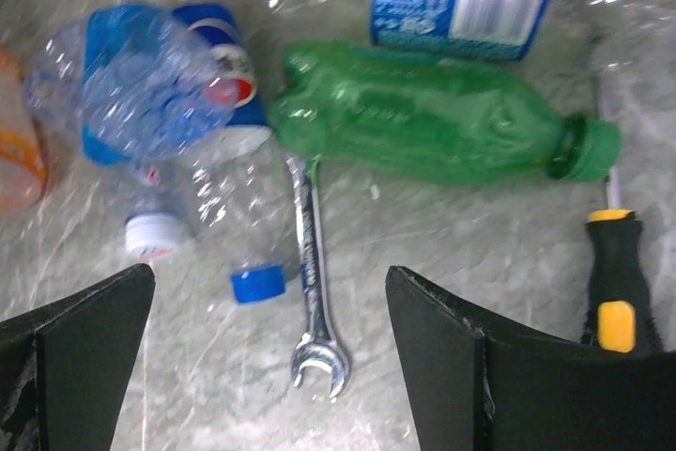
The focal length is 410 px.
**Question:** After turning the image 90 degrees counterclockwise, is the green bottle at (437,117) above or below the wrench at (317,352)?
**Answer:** Above

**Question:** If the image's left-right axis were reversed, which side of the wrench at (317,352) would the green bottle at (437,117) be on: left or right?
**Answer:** Left

